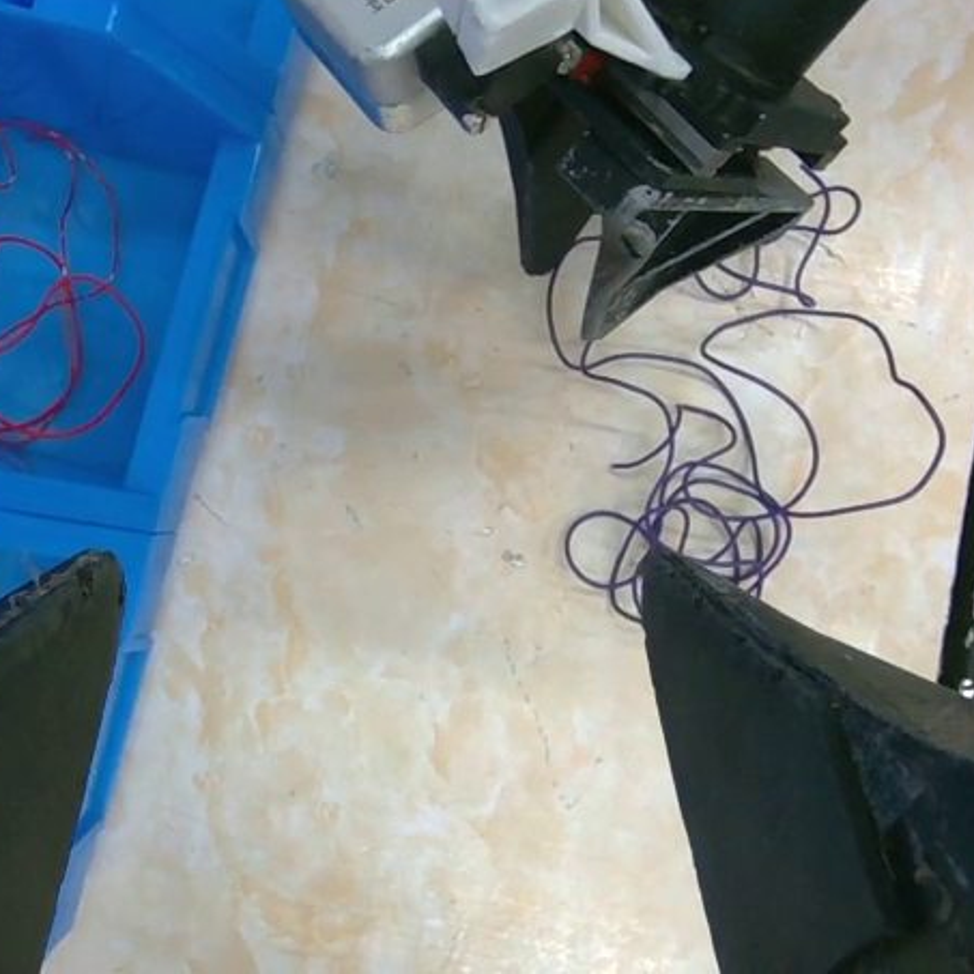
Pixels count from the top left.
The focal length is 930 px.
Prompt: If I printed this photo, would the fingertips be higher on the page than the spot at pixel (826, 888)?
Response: Yes.

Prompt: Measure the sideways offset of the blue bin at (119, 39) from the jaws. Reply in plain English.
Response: To be in line with the blue bin at (119, 39), the fingertips should slide 77 mm to the left.

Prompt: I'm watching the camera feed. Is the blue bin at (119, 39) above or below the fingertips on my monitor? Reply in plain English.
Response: The blue bin at (119, 39) appears above the fingertips in the picture.

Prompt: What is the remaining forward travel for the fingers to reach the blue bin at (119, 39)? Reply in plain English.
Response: For the fingertips to be even with the blue bin at (119, 39), the arm must advance 188 mm.

